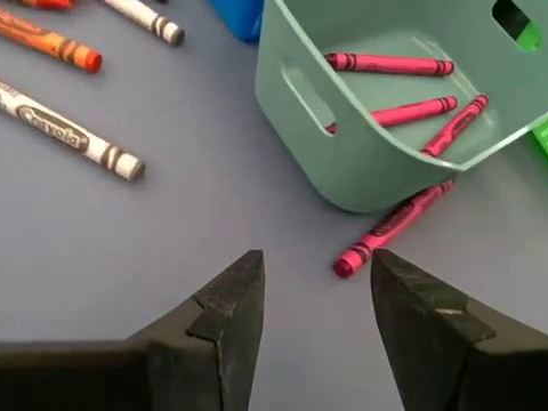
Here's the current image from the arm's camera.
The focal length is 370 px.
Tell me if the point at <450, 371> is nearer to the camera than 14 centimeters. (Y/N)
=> Y.
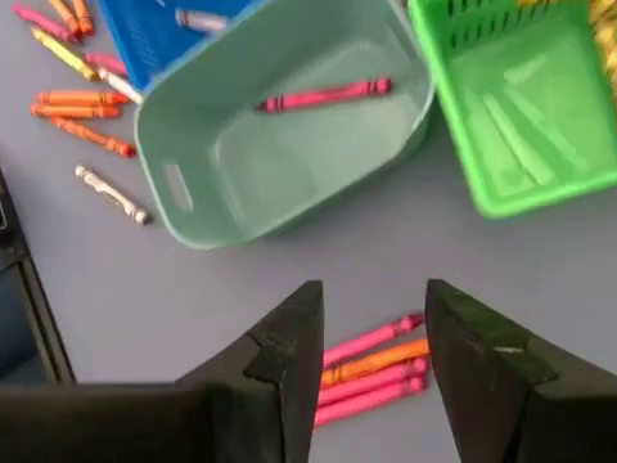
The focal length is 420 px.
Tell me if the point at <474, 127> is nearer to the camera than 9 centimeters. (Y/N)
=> N.
